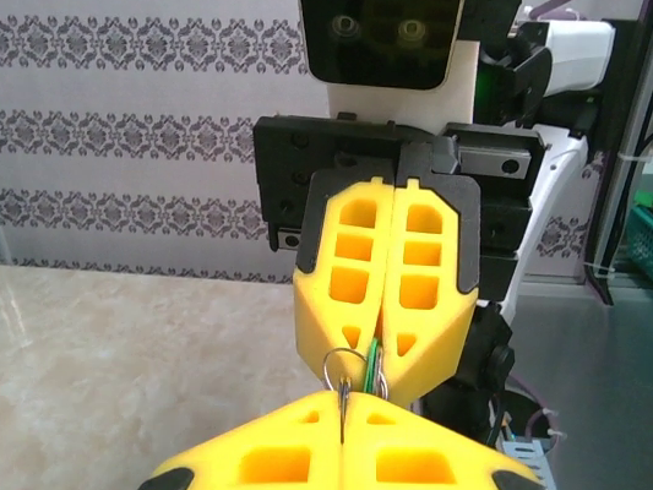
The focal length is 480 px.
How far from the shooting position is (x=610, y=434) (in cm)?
49.2

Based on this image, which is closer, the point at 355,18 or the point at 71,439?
the point at 355,18

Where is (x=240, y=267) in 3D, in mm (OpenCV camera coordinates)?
(-147, 39, 831)

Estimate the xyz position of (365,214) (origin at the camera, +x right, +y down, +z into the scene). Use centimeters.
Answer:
(1.2, -0.9, 14.7)

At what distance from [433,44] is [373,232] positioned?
5.4 cm

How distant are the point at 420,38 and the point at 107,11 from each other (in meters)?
0.686

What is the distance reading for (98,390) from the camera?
551 mm

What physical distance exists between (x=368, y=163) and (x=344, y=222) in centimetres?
2.2

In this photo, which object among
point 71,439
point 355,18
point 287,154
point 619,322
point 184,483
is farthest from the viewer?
point 619,322

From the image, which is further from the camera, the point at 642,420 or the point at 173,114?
the point at 173,114

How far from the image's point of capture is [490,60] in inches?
10.10

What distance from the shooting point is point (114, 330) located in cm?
64.9

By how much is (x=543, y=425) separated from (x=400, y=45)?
488mm

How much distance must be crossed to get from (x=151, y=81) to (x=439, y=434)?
0.739m

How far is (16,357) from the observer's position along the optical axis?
60.1 cm

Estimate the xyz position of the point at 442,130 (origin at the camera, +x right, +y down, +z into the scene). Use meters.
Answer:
(0.043, -0.042, 0.176)

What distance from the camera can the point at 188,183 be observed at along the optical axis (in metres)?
0.774

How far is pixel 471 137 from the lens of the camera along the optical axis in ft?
0.562

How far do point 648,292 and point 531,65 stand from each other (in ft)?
2.069

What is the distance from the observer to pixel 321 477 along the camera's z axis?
2.49 inches

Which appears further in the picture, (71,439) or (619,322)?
(619,322)

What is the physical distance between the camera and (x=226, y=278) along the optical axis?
84.6 cm

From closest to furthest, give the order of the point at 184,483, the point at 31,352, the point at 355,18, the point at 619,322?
1. the point at 184,483
2. the point at 355,18
3. the point at 31,352
4. the point at 619,322
